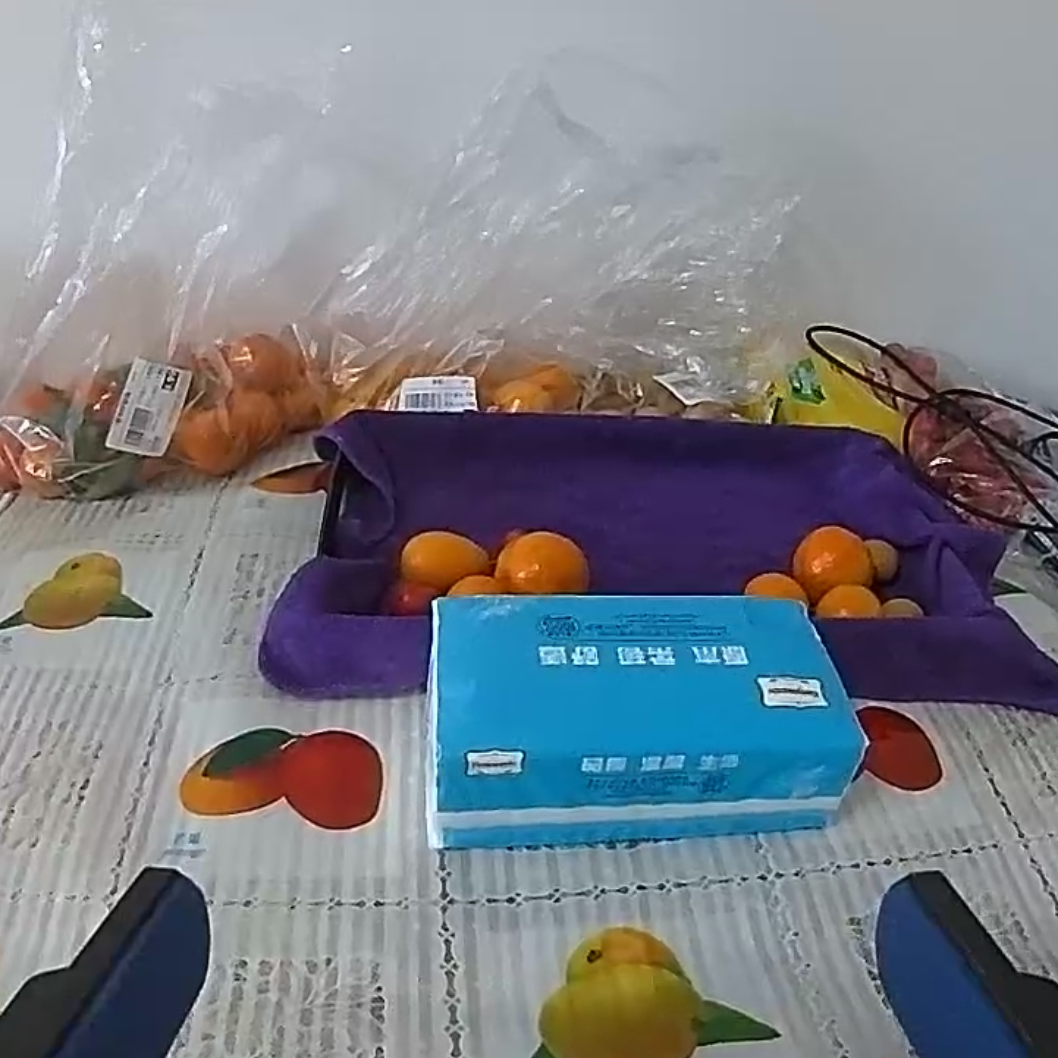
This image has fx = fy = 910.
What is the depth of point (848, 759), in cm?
31.6
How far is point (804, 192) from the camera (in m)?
0.595
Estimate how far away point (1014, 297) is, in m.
0.659
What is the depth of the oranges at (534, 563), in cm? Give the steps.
True size ≈ 4.1 cm
Endpoints: (496, 563), (586, 563)
Apparent size = 586 − 496 = 90 px
Distance = focal length × true size / apparent size = 910 × 4.1 / 90 = 41.5 cm
